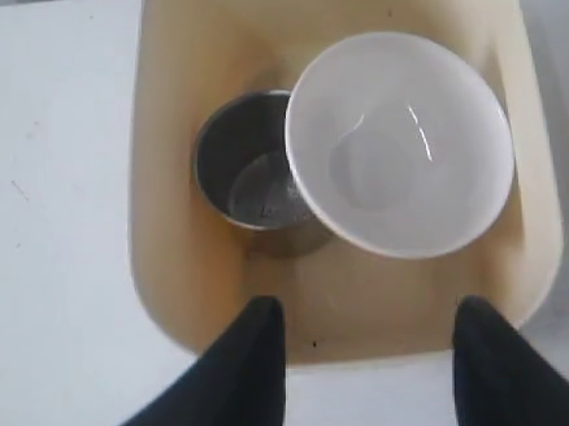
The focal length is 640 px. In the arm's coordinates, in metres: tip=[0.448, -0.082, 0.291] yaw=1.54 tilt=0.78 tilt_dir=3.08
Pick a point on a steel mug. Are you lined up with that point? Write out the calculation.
Steel mug: pixel (250, 168)
Where the gripper would land, going straight down: (347, 420)
Gap right in the image ≈ -0.067 m
Gap up in the image ≈ 0.151 m
Image right, in the arm's axes = (cos(yaw), sin(yaw)) = (cos(1.54), sin(1.54)) = (0.031, 1.000)
Image up, in the arm's axes = (-sin(yaw), cos(yaw)) = (-1.000, 0.031)
Move = gap right * image right + gap up * image up = -0.067 * (0.031, 1.000) + 0.151 * (-1.000, 0.031) = (-0.153, -0.062) m
Goal = tip + move = (0.448, -0.082) + (-0.153, -0.062) = (0.295, -0.144) m
Length of the move = sqrt((-0.153)^2 + (-0.062)^2) = 0.165 m
Lined up (within 0.02 m)? 0.165 >= 0.02, so no
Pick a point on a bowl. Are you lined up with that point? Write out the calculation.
Bowl: pixel (399, 143)
Where the gripper would land, going straight down: (347, 420)
Gap right in the image ≈ 0.022 m
Gap up in the image ≈ 0.126 m
Image right, in the arm's axes = (cos(yaw), sin(yaw)) = (cos(1.54), sin(1.54)) = (0.031, 1.000)
Image up, in the arm's axes = (-sin(yaw), cos(yaw)) = (-1.000, 0.031)
Move = gap right * image right + gap up * image up = 0.022 * (0.031, 1.000) + 0.126 * (-1.000, 0.031) = (-0.125, 0.026) m
Goal = tip + move = (0.448, -0.082) + (-0.125, 0.026) = (0.323, -0.056) m
Length of the move = sqrt((-0.125)^2 + 0.026^2) = 0.128 m
Lined up (within 0.02 m)? 0.128 >= 0.02, so no
